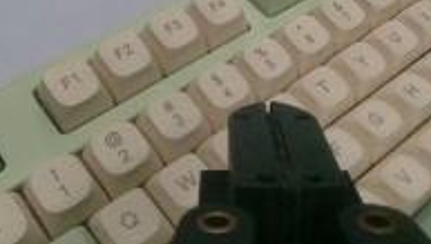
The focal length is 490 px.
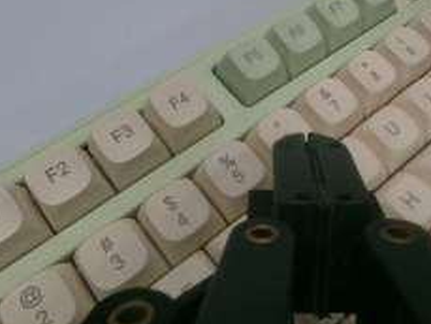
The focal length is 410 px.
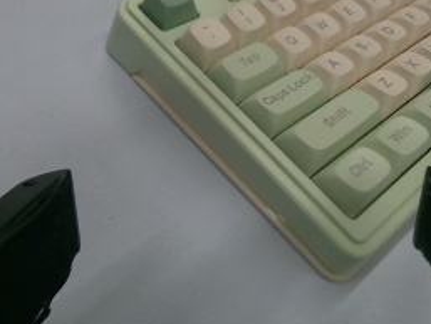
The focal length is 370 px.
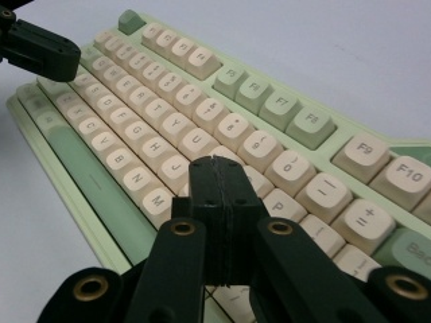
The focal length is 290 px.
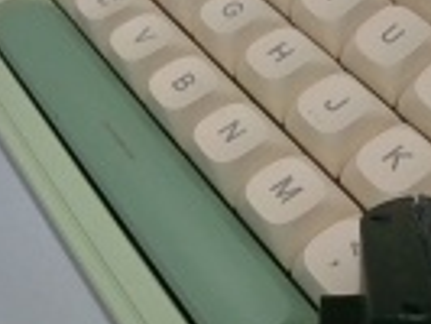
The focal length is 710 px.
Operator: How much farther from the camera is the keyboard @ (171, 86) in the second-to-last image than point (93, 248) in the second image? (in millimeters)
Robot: 79 mm
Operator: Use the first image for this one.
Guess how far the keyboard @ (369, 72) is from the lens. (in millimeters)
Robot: About 165 mm
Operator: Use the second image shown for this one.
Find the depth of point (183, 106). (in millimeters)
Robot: About 122 mm
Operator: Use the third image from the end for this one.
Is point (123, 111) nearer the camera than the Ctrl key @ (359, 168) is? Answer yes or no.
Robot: No
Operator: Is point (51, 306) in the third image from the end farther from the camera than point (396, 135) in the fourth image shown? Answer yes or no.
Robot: No
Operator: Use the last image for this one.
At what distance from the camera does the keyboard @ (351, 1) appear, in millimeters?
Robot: About 151 mm
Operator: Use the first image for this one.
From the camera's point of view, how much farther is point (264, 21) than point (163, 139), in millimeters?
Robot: About 38 mm
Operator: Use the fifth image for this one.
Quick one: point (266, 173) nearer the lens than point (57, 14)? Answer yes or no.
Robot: Yes
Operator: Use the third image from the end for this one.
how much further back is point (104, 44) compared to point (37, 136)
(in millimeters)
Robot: About 36 mm
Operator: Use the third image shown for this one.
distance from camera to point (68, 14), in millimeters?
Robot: About 197 mm
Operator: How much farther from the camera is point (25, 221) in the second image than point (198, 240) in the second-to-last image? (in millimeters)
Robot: 44 mm
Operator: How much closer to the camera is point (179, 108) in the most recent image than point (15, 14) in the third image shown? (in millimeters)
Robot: 44 mm
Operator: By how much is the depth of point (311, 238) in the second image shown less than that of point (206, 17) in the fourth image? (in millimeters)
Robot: 222 mm
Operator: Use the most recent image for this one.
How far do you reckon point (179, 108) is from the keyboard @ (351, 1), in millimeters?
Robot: About 43 mm
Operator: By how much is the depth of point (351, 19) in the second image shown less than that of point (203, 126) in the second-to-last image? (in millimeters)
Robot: 31 mm
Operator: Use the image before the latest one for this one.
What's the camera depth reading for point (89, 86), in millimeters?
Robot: About 201 mm
